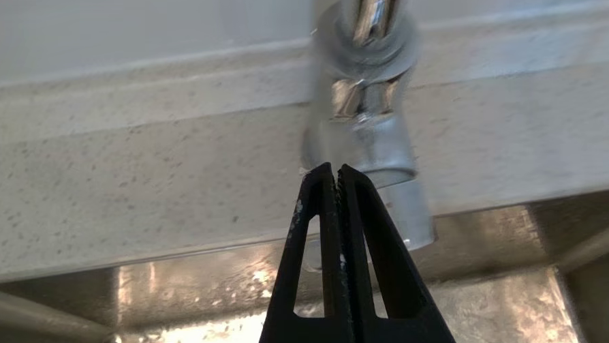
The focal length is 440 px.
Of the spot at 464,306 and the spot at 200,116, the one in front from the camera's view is the spot at 200,116.
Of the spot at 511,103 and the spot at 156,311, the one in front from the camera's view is the spot at 511,103.
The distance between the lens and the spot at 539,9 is 0.313 meters.
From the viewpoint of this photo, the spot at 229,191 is 0.288 meters away.
